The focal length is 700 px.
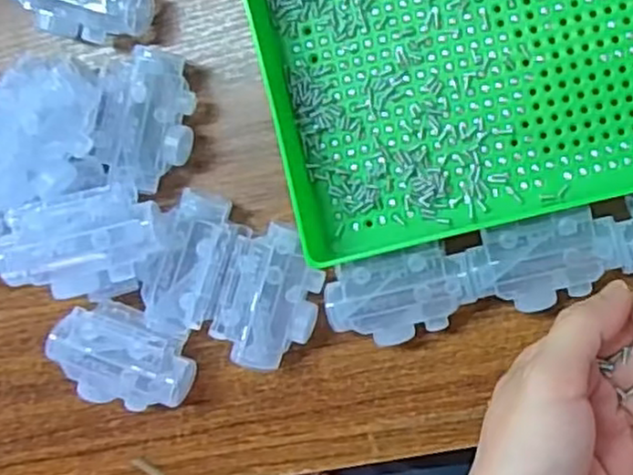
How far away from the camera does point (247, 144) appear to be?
36.7cm

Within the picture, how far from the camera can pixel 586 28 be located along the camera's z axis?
0.305 meters

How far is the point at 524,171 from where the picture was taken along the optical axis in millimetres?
318

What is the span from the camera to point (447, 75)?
0.323m

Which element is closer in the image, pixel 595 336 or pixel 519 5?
pixel 595 336

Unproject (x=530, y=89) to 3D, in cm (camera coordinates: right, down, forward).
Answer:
(10.1, -7.0, 31.4)

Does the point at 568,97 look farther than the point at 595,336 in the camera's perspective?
Yes

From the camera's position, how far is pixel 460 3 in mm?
319

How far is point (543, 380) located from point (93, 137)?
0.234m

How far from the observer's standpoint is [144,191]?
35.9 centimetres

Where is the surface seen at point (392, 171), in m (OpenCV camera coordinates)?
(0.038, -0.032, 0.333)

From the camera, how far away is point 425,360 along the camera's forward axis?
352mm

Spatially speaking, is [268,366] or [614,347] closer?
[614,347]

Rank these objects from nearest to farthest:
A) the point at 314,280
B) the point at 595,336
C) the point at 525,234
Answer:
the point at 595,336 → the point at 525,234 → the point at 314,280

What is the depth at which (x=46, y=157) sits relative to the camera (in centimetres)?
33.9

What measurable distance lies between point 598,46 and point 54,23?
0.264m

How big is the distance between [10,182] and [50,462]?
0.155 meters

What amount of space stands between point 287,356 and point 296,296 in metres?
0.040

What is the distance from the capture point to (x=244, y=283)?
34.3cm

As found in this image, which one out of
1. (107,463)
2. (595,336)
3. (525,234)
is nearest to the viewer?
(595,336)

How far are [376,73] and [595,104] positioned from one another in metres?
0.105

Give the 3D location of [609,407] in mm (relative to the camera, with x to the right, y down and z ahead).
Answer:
(123, 71, 282)

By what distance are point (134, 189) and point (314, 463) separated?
0.166m
